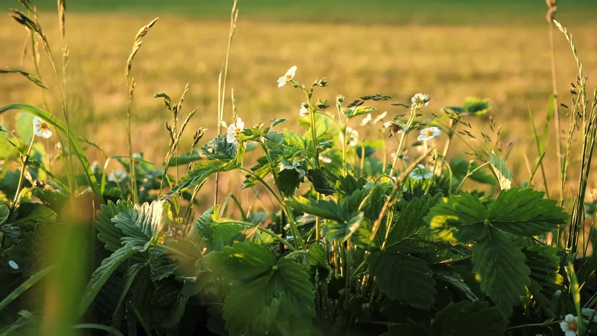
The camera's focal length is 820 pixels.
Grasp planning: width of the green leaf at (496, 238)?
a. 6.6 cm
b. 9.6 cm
a
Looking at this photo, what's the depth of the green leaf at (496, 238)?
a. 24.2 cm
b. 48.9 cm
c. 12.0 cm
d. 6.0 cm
b
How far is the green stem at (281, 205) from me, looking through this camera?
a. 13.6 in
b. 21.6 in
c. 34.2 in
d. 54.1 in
b
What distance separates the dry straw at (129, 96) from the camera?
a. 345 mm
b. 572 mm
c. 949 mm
b
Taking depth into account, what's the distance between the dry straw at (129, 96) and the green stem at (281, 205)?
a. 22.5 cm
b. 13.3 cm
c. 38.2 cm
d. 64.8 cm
b
